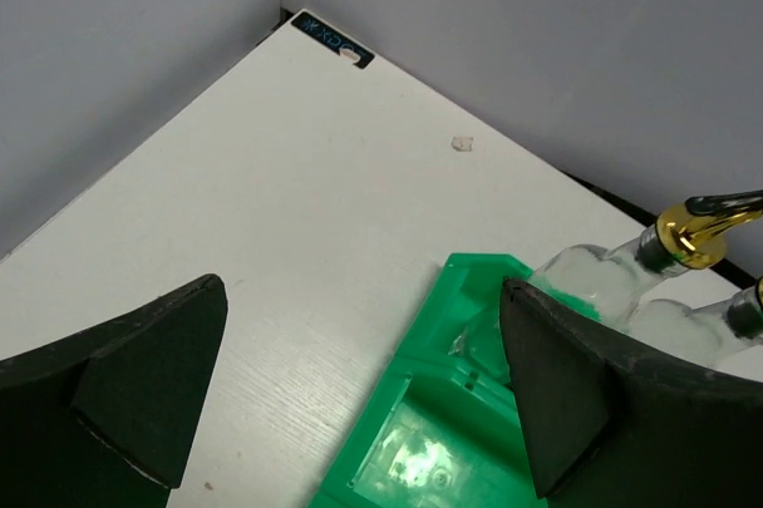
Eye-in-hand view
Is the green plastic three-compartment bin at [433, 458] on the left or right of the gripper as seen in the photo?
Right.
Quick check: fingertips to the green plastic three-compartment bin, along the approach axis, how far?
3.5 centimeters.
